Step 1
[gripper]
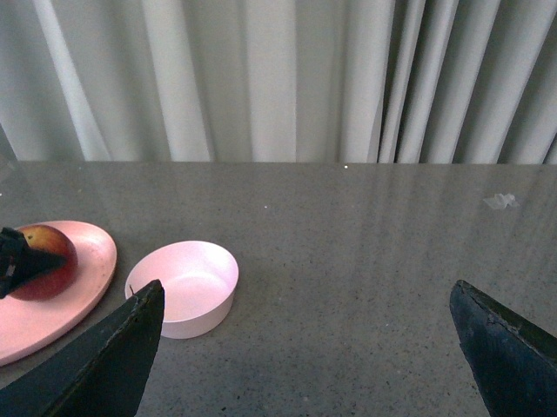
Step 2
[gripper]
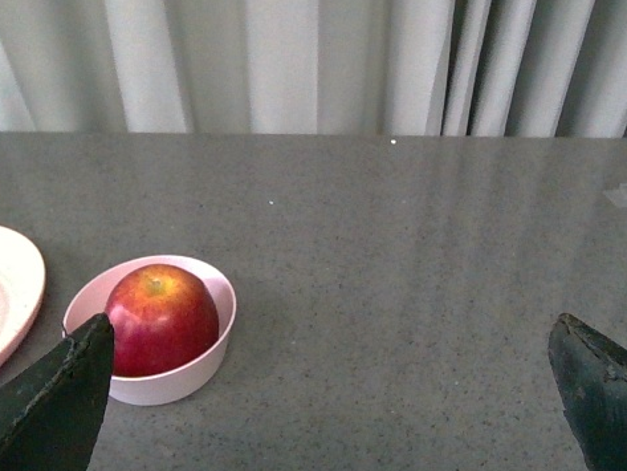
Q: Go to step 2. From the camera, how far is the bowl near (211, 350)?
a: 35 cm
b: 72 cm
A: a
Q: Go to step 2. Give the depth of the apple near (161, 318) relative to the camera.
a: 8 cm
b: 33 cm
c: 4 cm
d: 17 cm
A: b
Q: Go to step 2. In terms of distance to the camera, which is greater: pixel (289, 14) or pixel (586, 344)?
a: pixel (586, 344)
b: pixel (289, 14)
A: b
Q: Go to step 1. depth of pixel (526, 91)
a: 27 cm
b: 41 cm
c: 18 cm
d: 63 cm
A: d
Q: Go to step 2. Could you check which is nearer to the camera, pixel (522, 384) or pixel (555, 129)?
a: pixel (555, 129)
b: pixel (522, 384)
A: b
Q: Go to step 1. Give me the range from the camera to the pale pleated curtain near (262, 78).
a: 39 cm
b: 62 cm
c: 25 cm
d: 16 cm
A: b
